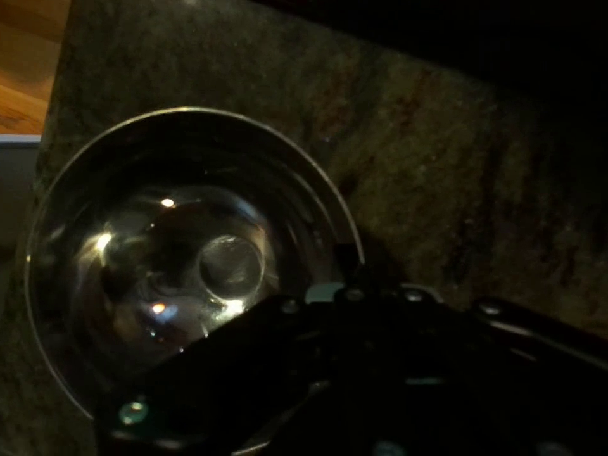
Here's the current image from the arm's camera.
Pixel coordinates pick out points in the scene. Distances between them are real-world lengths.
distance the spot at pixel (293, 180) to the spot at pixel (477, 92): 8.8 centimeters
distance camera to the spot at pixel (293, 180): 20.8 centimeters
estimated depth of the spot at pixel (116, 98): 22.8 centimeters
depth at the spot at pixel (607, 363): 10.4 centimeters
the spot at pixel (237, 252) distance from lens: 22.6 centimeters
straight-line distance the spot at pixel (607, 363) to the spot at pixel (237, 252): 15.7 centimeters
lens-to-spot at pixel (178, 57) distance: 22.0 centimeters
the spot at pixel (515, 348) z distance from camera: 11.5 centimeters
